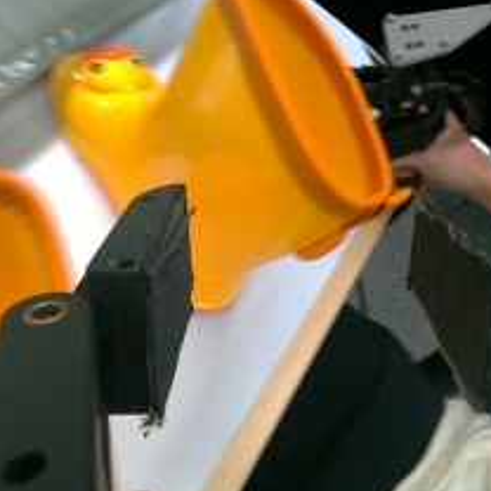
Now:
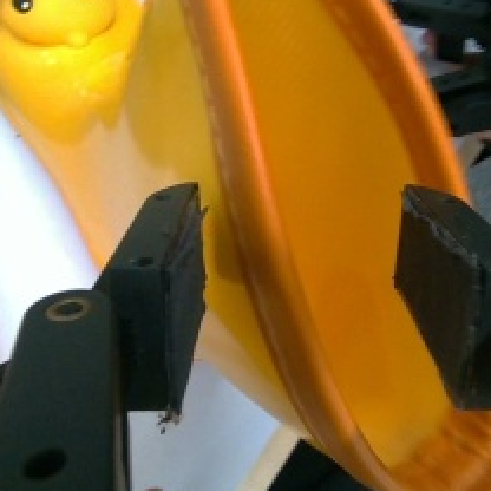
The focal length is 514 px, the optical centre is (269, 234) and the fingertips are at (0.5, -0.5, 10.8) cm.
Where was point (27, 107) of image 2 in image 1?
[90, 136]
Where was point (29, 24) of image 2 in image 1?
[101, 79]
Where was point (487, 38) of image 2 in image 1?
[384, 99]
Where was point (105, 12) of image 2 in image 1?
[145, 77]
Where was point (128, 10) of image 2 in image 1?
[156, 82]
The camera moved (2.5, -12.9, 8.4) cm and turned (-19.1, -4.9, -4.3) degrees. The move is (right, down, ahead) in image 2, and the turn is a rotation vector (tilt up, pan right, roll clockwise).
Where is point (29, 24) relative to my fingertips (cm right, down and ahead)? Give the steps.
Match in image 1: (101, 79)
Lens distortion: small
Corrected for the turn = (101, 79) rotated by (19.1, 4.9, 4.3) degrees = (144, -144)
Parallax in y = -144 - 24 = -168 px
Pixels from centre = -144 - 234 = -378 px
Depth = (focal length * move down - pixels from centre * move ahead) / parallax = (514 * (-12.9) - (-378) * 8.4) / (-168) = (-6630.6 - (-3175.2)) / (-168) = -3455.4 / (-168) = 20.6 cm
Right of the camera = (x - centre x) * depth / focal length = (29 - 269) * 20.6 / 514 = -9.6 cm
Down from the camera = (y - centre y) * depth / focal length = (24 - 234) * 20.6 / 514 = -8.4 cm
From the fingertips = (right, down, depth) - fingertips = (-9.6, -8.4, 20.6) - (0.5, -0.5, 10.8) = (-10.1, -7.9, 9.8) cm
Between the fingers? no
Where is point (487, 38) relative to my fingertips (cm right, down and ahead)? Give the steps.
Match in image 1: (384, 99)
Lens distortion: small
Corrected for the turn = (384, 99) rotated by (19.1, 4.9, 4.3) degrees = (474, -104)
Parallax in y = -104 - 38 = -142 px
Pixels from centre = -104 - 234 = -338 px
Depth = (focal length * move down - pixels from centre * move ahead) / parallax = (514 * (-12.9) - (-338) * 8.4) / (-142) = (-6630.6 - (-2839.2)) / (-142) = -3791.4 / (-142) = 26.7 cm
Right of the camera = (x - centre x) * depth / focal length = (487 - 269) * 26.7 / 514 = 11.3 cm
Down from the camera = (y - centre y) * depth / focal length = (38 - 234) * 26.7 / 514 = -10.2 cm
From the fingertips = (right, down, depth) - fingertips = (11.3, -10.2, 26.7) - (0.5, -0.5, 10.8) = (10.8, -9.7, 15.9) cm
Between the fingers? no
